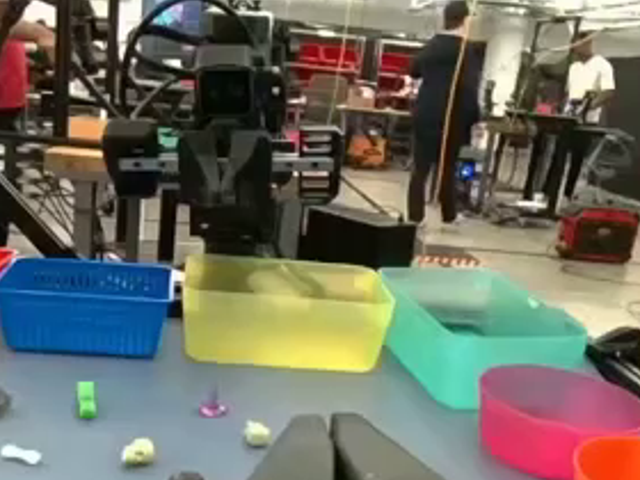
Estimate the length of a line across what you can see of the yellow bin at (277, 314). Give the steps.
True span ≈ 17.4 cm
Edge pixels: (183, 306), (390, 321)
Apparent span = √((390 - 183)² + (321 - 306)²) = 208 px
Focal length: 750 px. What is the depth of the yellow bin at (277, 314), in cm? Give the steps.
Depth = focal length × true span / apparent span = 750 × 17.4 / 208 = 62.7 cm
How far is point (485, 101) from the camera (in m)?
4.291
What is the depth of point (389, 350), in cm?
70.4
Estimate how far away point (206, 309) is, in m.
0.627
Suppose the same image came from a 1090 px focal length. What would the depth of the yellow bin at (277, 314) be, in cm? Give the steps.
Depth = focal length × true span / apparent span = 1090 × 17.4 / 208 = 91.2 cm
